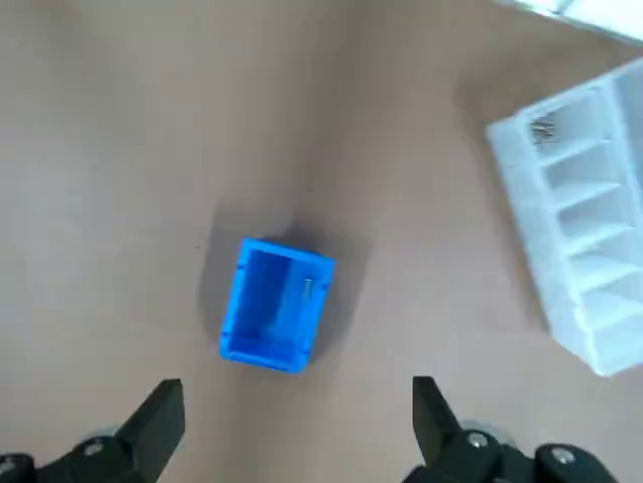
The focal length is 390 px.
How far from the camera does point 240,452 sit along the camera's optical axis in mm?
593

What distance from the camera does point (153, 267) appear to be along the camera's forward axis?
0.54m

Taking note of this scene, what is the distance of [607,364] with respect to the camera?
49.7 cm

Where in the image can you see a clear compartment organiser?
(588, 253)

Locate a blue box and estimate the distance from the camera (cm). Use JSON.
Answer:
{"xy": [274, 307], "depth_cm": 55.3}

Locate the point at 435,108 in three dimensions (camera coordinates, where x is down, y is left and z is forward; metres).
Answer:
(-0.183, -0.152, 0.524)

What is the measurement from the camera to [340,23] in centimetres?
50.1

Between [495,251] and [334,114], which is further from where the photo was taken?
[495,251]

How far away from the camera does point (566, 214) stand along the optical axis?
546 mm

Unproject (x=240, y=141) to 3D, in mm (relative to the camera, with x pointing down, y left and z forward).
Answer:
(-136, 110, 519)

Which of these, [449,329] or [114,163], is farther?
[449,329]

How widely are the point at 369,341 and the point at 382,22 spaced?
0.44m

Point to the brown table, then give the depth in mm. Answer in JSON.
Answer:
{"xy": [121, 151], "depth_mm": 513}

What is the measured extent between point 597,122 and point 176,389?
1.747 feet

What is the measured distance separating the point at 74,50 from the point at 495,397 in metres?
0.77

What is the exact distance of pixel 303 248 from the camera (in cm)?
54.6

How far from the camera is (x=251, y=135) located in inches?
20.40

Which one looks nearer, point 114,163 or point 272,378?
point 114,163

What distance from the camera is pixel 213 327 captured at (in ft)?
1.83

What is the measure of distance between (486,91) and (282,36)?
28.1cm
